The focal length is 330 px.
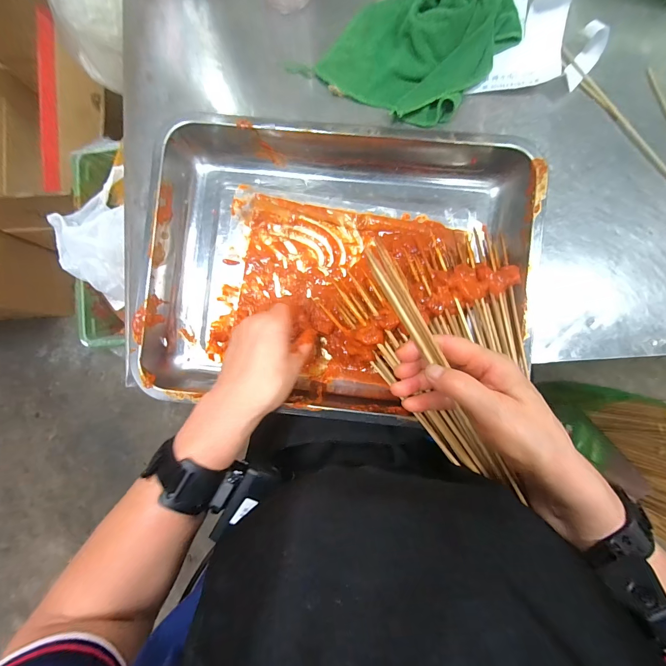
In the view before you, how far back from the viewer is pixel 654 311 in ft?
1.160

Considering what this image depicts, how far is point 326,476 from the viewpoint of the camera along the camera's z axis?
0.794ft

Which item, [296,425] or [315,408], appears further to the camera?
[296,425]

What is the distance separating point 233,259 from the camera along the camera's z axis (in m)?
0.367

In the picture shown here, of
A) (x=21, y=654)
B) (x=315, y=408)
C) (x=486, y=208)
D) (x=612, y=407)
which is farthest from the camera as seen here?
(x=612, y=407)

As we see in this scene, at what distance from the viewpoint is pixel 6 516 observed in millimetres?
1010

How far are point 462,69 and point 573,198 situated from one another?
193 mm

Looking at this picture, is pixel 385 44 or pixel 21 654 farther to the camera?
pixel 385 44

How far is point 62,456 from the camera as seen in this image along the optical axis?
1.066m

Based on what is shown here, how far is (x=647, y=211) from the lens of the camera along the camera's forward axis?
0.366m

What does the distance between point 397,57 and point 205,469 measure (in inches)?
18.87

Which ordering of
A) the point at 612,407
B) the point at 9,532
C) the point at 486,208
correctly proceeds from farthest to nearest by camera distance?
the point at 9,532, the point at 612,407, the point at 486,208

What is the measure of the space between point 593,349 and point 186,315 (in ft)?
1.483

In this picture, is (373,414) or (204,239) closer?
(373,414)

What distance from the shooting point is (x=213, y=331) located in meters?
0.350

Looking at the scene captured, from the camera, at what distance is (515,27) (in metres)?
0.377

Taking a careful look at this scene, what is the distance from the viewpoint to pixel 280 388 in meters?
0.277

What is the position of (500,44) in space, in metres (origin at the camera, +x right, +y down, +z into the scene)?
(0.196, -0.337, 0.380)

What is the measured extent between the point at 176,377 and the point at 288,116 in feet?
1.076

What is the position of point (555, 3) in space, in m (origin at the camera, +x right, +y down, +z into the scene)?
(0.253, -0.375, 0.370)

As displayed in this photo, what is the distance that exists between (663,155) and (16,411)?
1677 millimetres

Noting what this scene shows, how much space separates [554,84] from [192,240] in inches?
17.86

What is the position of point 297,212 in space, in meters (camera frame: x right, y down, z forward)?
(-0.040, -0.135, 0.363)
